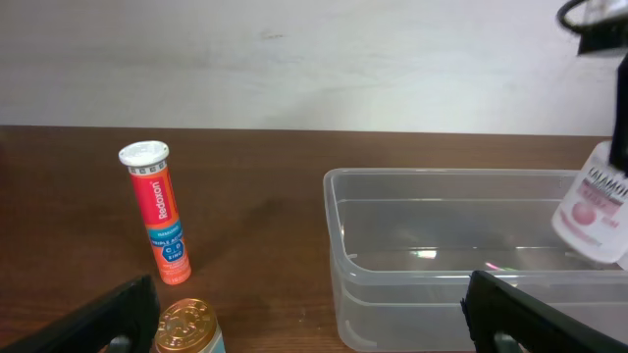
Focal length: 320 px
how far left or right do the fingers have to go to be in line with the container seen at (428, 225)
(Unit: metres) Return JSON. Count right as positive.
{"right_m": 0.121}
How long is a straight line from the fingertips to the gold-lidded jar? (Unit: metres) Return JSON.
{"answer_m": 0.153}
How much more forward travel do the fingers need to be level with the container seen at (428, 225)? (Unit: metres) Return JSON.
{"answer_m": 0.213}
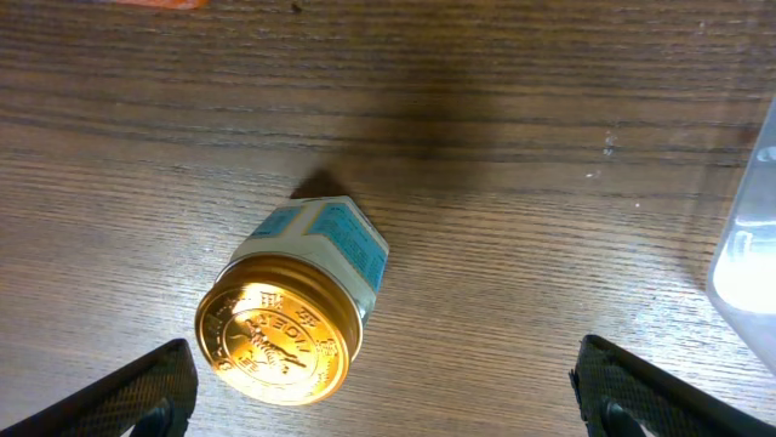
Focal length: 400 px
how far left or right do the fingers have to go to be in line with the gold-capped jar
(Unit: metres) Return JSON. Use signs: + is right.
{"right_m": -0.022}
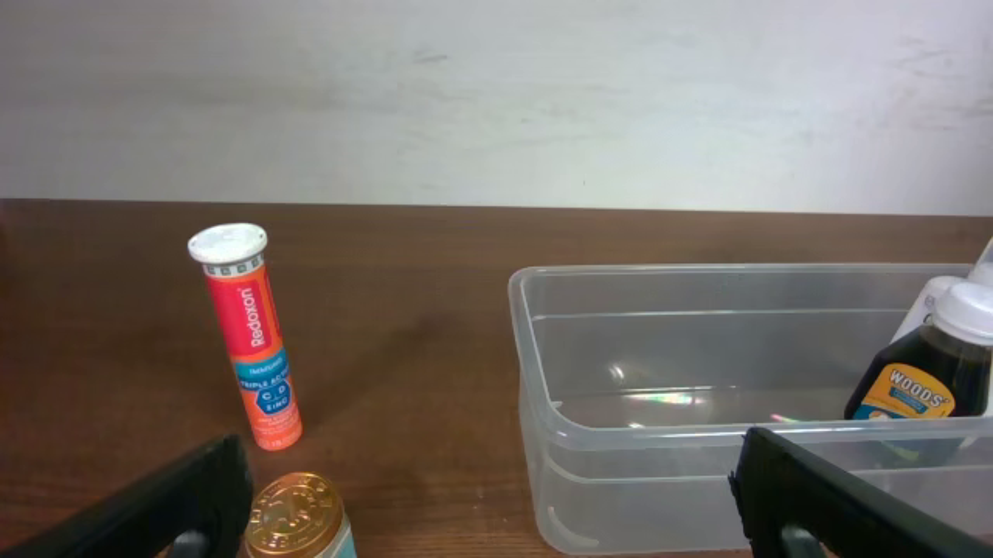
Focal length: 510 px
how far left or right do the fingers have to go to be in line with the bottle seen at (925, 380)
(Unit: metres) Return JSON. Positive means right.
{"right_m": 0.240}
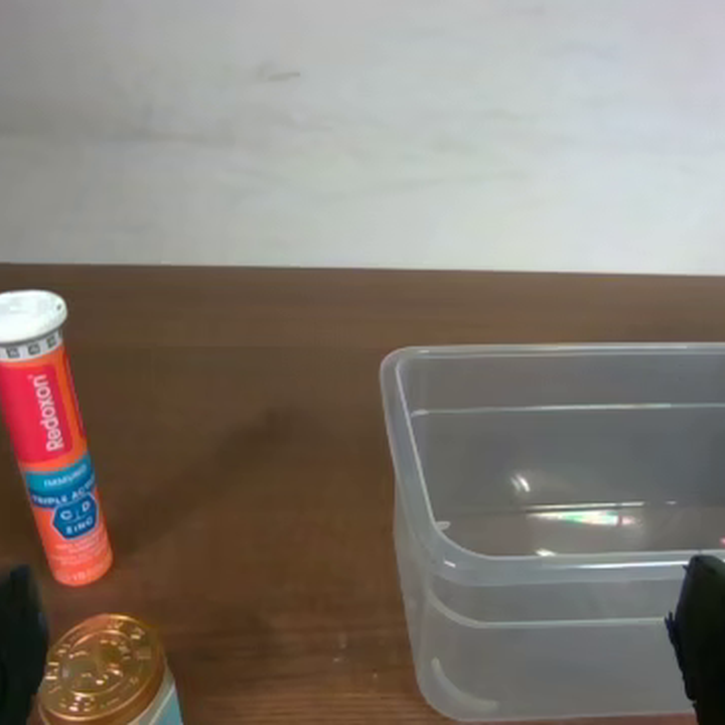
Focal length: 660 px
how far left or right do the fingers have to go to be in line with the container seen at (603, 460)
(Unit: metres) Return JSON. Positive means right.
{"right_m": 0.124}
